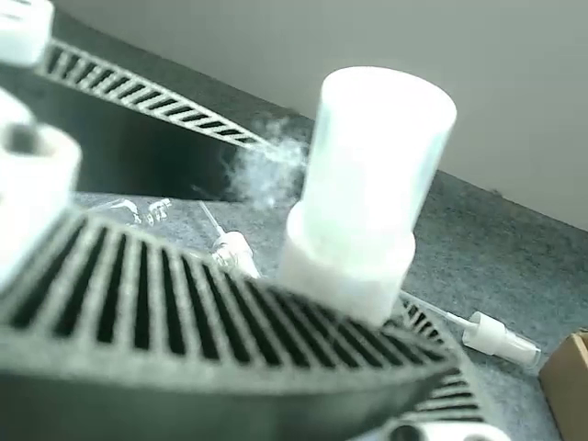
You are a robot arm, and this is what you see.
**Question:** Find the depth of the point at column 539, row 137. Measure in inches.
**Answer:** about 15.7 inches

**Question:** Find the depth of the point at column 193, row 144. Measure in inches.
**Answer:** about 3.7 inches

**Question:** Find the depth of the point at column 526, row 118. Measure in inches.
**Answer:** about 15.6 inches

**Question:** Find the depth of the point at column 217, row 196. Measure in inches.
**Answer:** about 4.0 inches

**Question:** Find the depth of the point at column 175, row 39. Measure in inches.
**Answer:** about 21.4 inches

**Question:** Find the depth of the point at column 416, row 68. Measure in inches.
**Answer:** about 16.6 inches

